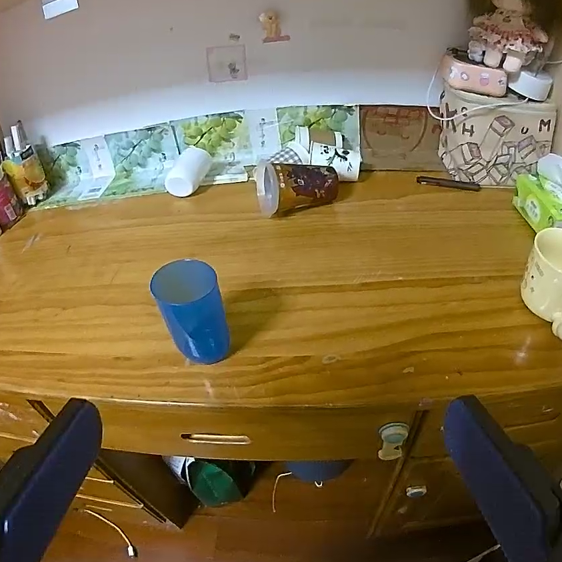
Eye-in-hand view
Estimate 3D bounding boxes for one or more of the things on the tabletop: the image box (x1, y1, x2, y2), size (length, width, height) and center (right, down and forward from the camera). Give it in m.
1. blue plastic cup: [150, 259, 230, 364]; [0.066, 0.054, 0.103]; [-0.087, 0.041, 0.422] m

